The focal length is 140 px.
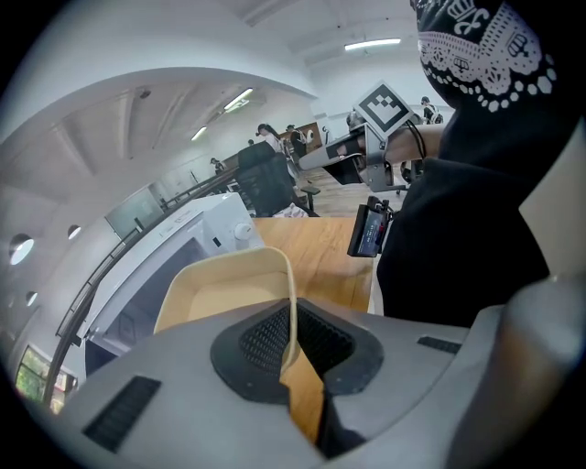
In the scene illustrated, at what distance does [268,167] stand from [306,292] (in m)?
1.17

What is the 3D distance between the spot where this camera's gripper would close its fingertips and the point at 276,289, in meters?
0.04

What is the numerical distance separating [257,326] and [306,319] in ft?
0.12

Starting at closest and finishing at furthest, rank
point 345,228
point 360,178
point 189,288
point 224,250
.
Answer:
point 189,288
point 360,178
point 224,250
point 345,228

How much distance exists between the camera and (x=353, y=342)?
0.05 m

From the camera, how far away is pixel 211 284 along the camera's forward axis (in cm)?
15.6

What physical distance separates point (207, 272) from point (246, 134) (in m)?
4.97

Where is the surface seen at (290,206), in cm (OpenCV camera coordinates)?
(-2.1, -25.0, 140.3)

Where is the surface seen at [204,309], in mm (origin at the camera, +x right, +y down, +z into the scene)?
(-110, 99, 141)

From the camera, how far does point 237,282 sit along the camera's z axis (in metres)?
0.15

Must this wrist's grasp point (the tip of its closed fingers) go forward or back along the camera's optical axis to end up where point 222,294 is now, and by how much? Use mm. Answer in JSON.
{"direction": "forward", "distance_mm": 40}

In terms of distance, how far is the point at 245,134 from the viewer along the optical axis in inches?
147.68

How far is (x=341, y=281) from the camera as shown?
1.060 ft

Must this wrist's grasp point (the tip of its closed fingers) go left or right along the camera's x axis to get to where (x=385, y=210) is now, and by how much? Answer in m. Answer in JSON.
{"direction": "right", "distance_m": 0.145}

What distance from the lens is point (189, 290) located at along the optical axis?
0.15 metres

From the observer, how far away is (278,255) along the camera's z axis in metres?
0.13

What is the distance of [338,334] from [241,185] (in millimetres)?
1321

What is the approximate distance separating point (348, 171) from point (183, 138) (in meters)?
6.14

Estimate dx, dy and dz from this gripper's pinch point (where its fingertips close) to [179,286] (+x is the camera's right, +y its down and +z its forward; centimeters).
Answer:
(-15.3, 1.8, 3.0)

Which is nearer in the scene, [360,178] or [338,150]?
[338,150]

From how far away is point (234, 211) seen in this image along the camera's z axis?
280 millimetres

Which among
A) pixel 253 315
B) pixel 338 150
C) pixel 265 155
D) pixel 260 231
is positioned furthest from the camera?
pixel 265 155

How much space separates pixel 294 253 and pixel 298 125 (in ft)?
15.51

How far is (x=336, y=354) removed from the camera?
60 mm

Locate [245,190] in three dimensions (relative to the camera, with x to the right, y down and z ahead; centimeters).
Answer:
(-43.8, -38.0, 122.1)

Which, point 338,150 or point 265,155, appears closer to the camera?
point 338,150

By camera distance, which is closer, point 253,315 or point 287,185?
point 253,315
